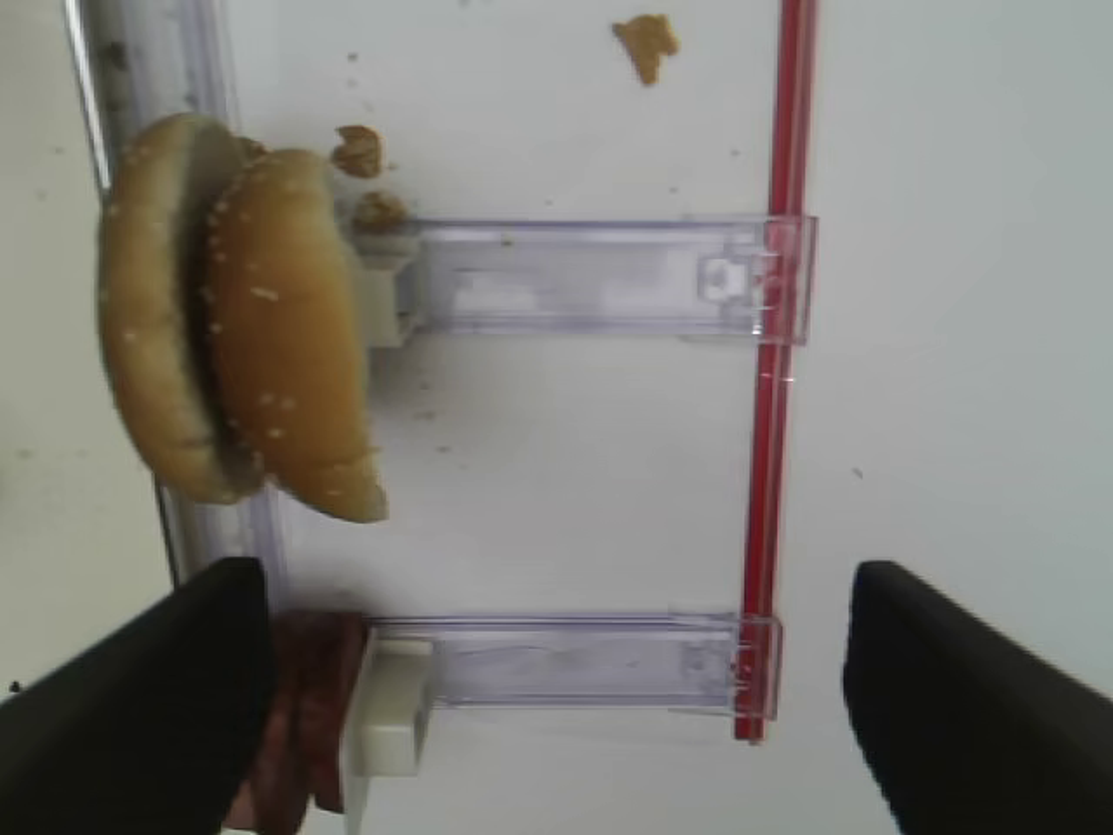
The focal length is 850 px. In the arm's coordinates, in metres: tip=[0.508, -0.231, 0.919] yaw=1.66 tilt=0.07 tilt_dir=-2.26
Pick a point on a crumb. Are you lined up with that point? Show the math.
Crumb: at (647, 35)
Where the gripper would land: (580, 341)
Gap right in the picture ≈ 0.017 m
Gap up in the picture ≈ 0.086 m
Picture right, in the arm's axes = (cos(yaw), sin(yaw)) = (cos(1.66), sin(1.66)) = (-0.089, 0.996)
Picture up, in the arm's axes = (-sin(yaw), cos(yaw)) = (-0.996, -0.089)
Move = gap right · picture right + gap up · picture up = 0.017 · (-0.089, 0.996) + 0.086 · (-0.996, -0.089) = (-0.087, 0.009) m
Target = tip + move = (0.508, -0.231) + (-0.087, 0.009) = (0.421, -0.222) m
Length of the move = √((-0.087)² + 0.009²) = 0.087 m
Lined up (within 0.02 m)? 0.087 ≥ 0.02, so no
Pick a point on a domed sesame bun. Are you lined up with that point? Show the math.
Domed sesame bun: at (287, 347)
Where the gripper would land: (580, 341)
Gap right in the picture ≈ -0.055 m
Gap up in the picture ≈ 0.024 m
Picture right, in the arm's axes = (cos(yaw), sin(yaw)) = (cos(1.66), sin(1.66)) = (-0.089, 0.996)
Picture up, in the arm's axes = (-sin(yaw), cos(yaw)) = (-0.996, -0.089)
Move = gap right · picture right + gap up · picture up = -0.055 · (-0.089, 0.996) + 0.024 · (-0.996, -0.089) = (-0.019, -0.057) m
Target = tip + move = (0.508, -0.231) + (-0.019, -0.057) = (0.489, -0.288) m
Length of the move = √((-0.019)² + (-0.057)²) = 0.060 m
Lined up (within 0.02 m)? 0.060 ≥ 0.02, so no
